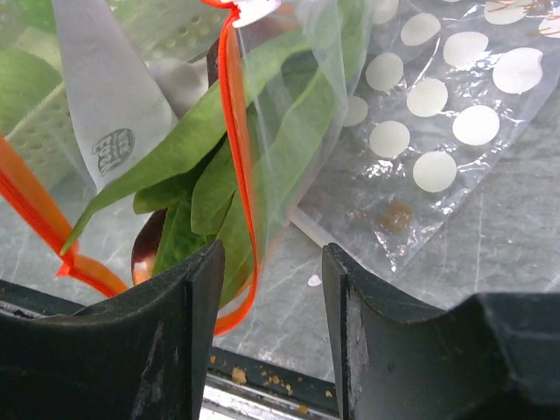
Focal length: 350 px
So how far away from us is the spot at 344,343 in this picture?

It's roughly 9.5 centimetres from the lens.

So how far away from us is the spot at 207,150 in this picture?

It's roughly 16.0 centimetres from the lens.

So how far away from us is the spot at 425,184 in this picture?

It's roughly 26.2 centimetres from the lens.

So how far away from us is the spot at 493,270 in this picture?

It's roughly 24.3 centimetres from the lens.

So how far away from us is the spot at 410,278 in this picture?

It's roughly 25.6 centimetres from the lens.

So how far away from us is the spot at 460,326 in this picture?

It's roughly 3.9 centimetres from the lens.

